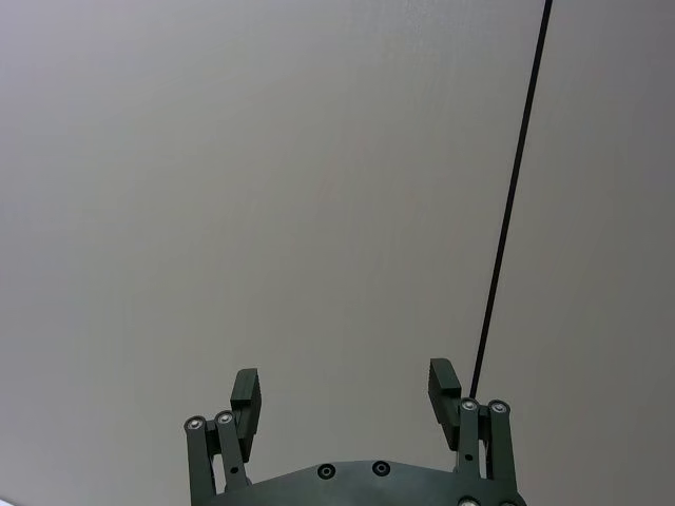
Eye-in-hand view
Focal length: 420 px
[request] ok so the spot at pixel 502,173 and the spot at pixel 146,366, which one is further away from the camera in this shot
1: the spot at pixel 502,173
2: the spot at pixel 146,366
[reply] 2
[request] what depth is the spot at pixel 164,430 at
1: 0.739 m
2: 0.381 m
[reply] 2
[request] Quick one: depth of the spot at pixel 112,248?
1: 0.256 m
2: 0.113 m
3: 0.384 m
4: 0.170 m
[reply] 3
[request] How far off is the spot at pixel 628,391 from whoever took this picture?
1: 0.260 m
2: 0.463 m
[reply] 1
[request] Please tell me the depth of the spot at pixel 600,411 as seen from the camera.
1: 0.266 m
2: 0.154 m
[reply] 1
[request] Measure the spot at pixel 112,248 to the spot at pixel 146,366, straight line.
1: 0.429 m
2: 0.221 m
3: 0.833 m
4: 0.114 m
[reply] 4
